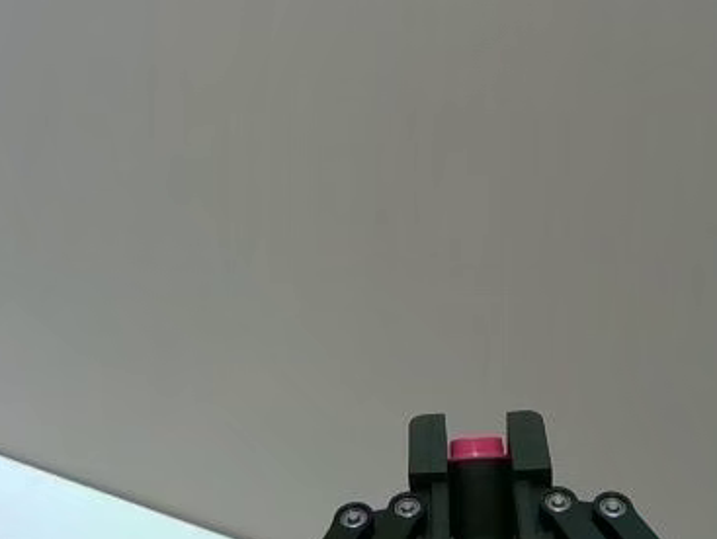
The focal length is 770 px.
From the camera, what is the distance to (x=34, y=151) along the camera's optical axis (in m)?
0.37

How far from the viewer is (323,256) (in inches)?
12.44

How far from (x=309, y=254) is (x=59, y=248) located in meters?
0.14

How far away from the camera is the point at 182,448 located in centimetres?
40.4

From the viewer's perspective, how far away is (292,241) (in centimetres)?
32.0

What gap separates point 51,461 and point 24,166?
17.4 centimetres

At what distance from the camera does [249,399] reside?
1.210ft

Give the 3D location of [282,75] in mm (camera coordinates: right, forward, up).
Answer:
(-28, 290, 73)

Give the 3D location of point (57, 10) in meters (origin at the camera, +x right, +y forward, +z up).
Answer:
(-0.124, 0.329, 0.108)

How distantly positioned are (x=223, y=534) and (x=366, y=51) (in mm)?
256

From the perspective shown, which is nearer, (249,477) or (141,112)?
(141,112)

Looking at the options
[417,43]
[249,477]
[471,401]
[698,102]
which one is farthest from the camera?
[249,477]

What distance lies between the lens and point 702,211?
235 millimetres

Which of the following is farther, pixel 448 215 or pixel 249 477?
pixel 249 477

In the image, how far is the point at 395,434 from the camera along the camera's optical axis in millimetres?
337

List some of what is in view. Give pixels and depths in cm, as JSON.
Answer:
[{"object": "pen", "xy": [479, 502], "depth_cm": 14.2}]

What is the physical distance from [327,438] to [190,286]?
0.09m

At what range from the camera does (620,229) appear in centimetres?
25.1
